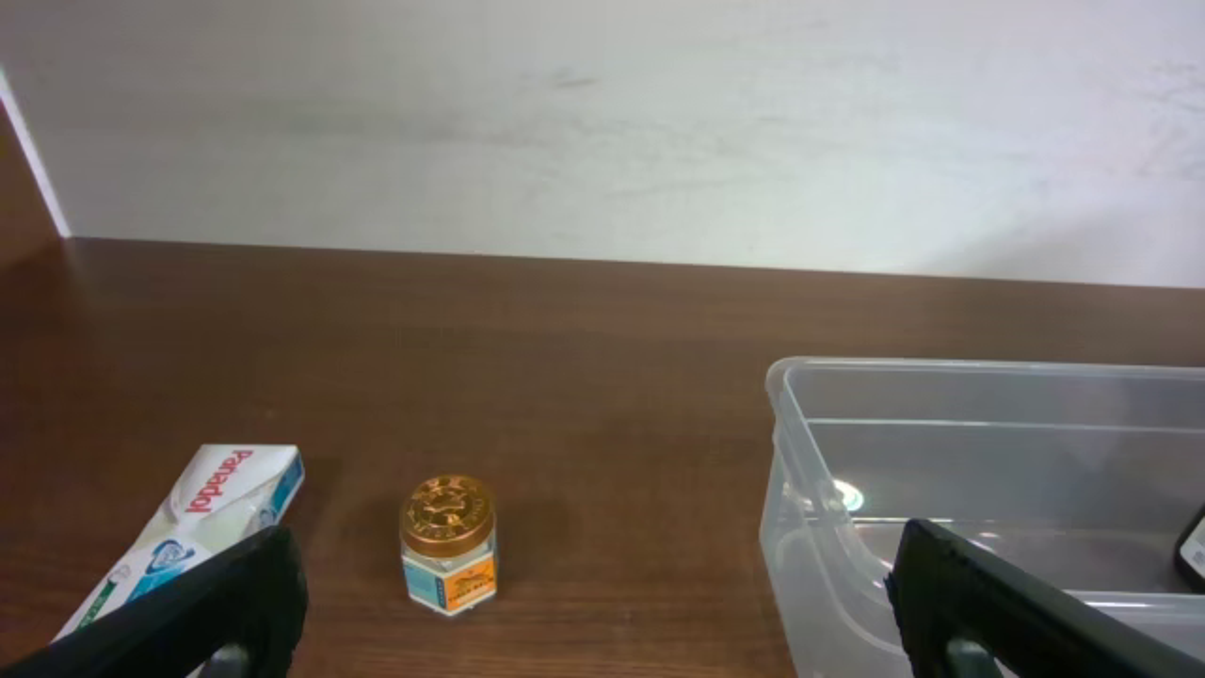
I'm about to grab the jar. How wide is it in metres? Answer in a sentence.

Side to side, the width of the jar is about 0.037 metres.

